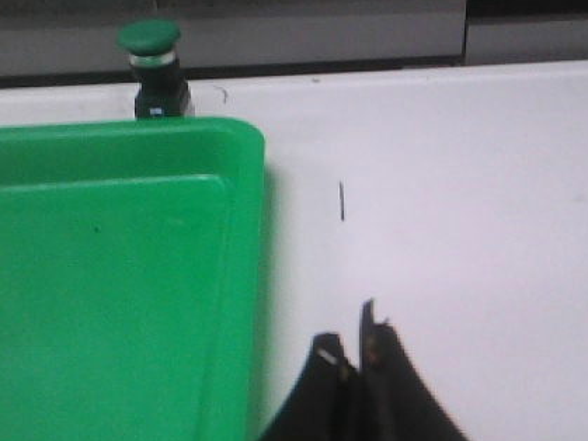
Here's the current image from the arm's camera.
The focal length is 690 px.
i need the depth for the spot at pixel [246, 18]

20.0 inches.

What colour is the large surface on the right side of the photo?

White, slightly pinkish

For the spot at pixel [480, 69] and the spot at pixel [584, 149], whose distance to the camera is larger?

The spot at pixel [480, 69].

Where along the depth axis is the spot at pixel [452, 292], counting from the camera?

13.0 inches.

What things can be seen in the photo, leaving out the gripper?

A tray, a white surface, a small knob-like object and a short dark line

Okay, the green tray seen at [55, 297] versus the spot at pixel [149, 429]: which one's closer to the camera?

The spot at pixel [149, 429].

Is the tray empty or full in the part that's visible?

Empty

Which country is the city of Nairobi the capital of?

Nairobi is the capital of Kenya.

